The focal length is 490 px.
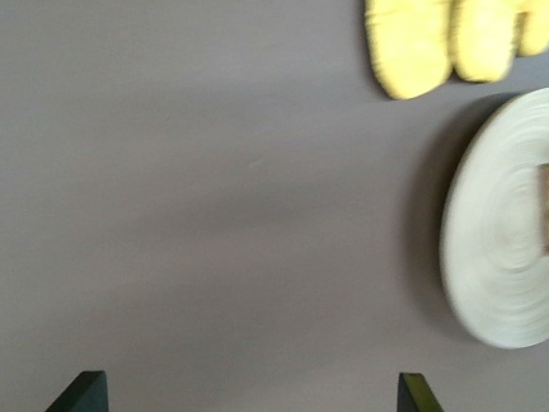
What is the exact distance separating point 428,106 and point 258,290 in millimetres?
257

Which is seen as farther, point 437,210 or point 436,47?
point 437,210

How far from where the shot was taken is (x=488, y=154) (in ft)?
1.713

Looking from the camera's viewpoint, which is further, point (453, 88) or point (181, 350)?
point (453, 88)

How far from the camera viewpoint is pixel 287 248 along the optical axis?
0.462 metres

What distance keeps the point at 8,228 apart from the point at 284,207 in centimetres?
22.4

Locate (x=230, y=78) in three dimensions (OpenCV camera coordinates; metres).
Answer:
(-0.036, -0.106, 0.413)

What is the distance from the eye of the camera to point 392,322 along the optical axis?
53.2cm

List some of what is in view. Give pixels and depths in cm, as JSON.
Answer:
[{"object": "plate", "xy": [502, 249], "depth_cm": 57.2}]

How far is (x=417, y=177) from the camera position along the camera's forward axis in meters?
0.516

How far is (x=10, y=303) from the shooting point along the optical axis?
36.6 centimetres

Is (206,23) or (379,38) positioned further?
(379,38)

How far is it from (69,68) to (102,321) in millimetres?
196

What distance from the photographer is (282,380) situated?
483 millimetres

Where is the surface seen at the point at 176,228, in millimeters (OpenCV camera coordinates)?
(-82, 19, 412)

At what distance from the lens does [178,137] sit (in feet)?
1.318

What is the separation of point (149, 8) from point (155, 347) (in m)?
0.275

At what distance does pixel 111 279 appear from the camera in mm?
395
